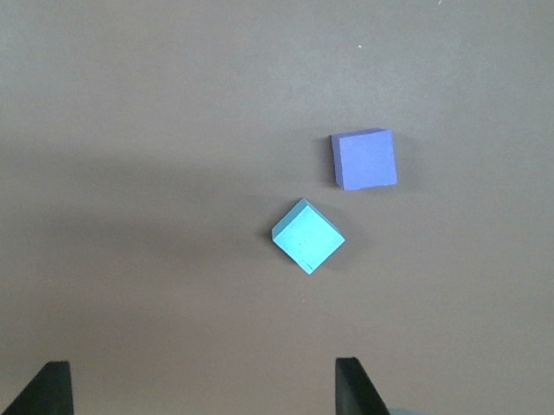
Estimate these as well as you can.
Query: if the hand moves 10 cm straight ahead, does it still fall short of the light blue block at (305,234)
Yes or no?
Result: Yes
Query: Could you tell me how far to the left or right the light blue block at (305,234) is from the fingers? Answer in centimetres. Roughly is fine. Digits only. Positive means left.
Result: -10
